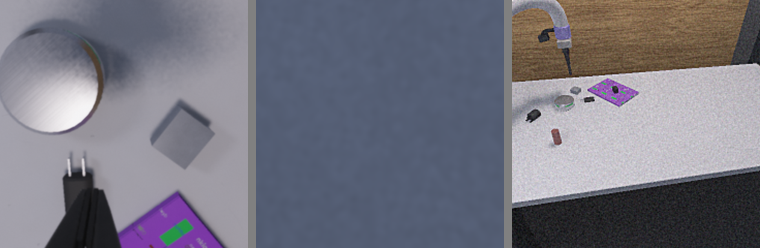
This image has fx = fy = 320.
the block near (181, 137) camera depth = 26.9 cm
the spot at (215, 53) camera depth = 27.3 cm
the spot at (127, 6) camera depth = 26.2 cm
the plug near (75, 183) camera depth = 28.1 cm
the can near (50, 81) camera depth = 24.2 cm
the spot at (156, 6) camera depth = 26.3 cm
estimated depth of the spot at (13, 38) = 26.8 cm
camera range to the spot at (243, 205) = 30.7 cm
